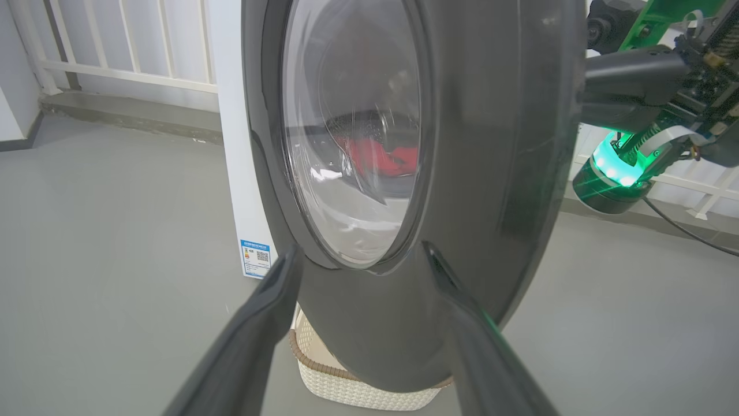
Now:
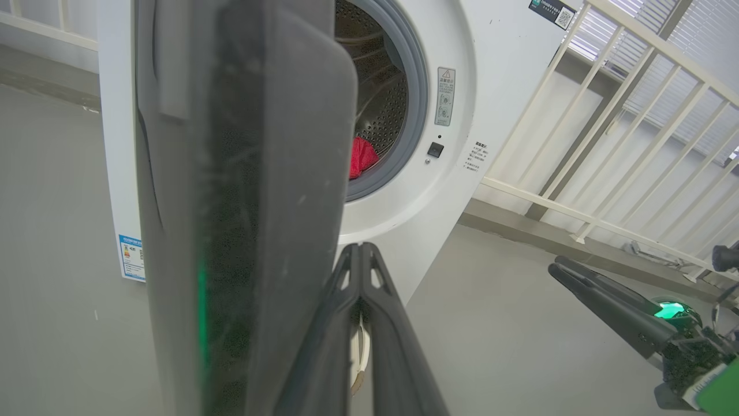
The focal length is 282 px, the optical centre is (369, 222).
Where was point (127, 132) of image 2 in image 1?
[245, 152]
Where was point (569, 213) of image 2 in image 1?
[684, 185]
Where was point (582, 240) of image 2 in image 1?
[703, 216]
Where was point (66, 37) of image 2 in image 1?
[173, 83]
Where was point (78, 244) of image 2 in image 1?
[206, 251]
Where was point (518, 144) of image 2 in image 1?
hidden
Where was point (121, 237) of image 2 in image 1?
[242, 241]
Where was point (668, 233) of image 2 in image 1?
out of view
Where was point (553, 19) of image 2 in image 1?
out of view
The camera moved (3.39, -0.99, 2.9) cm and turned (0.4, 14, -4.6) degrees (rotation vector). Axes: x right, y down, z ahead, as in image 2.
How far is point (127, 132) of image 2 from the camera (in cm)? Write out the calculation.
Same point in image 1: (245, 152)
Lens distortion: too large to triangulate
Estimated depth ≈ 40.2 cm
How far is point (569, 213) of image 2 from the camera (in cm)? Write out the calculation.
Same point in image 1: (684, 185)
Lens distortion: too large to triangulate
Estimated depth ≈ 160.3 cm
